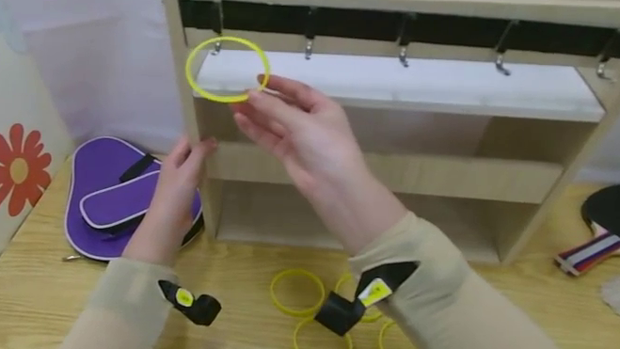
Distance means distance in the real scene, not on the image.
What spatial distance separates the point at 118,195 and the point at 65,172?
145mm

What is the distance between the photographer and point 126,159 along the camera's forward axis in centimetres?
72.5

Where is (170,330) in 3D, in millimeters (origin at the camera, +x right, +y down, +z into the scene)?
(-165, 201, 537)

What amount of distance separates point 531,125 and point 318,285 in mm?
391

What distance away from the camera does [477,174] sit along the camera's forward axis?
20.85 inches

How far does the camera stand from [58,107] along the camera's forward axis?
668 mm

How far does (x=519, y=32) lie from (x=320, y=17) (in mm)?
163

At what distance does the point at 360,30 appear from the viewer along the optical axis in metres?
0.389

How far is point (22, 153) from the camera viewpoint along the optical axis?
0.626m

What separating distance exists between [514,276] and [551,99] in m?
0.294

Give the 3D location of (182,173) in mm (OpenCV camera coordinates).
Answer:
(-137, -1, 481)

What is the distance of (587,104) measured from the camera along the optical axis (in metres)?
0.451

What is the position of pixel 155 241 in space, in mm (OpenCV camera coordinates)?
(-155, 74, 450)

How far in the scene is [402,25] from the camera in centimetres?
38.6

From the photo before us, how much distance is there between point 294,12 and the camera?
37.6 cm

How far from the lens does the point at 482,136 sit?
724 mm

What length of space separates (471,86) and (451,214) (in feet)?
1.025
